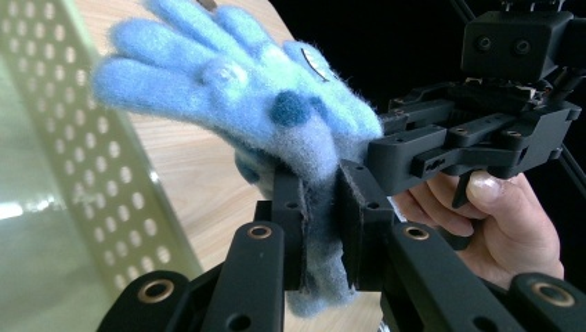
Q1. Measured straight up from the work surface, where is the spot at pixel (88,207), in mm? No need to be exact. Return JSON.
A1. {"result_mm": 26}

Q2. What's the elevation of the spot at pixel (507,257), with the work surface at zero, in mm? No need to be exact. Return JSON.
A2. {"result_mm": 178}

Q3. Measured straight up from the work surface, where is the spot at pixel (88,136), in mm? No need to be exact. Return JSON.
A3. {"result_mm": 54}

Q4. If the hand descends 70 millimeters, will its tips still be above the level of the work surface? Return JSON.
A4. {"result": true}

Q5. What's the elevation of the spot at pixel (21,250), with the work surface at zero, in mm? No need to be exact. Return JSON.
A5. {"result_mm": 0}

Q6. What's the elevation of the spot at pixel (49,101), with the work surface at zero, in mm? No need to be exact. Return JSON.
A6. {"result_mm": 34}

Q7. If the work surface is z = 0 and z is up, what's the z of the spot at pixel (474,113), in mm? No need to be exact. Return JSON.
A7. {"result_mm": 210}

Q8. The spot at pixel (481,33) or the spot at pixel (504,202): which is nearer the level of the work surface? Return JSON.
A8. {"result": "spot at pixel (504,202)"}

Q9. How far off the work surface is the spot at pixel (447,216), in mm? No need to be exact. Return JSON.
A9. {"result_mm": 164}

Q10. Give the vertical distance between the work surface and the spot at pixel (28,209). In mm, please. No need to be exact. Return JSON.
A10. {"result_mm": 0}

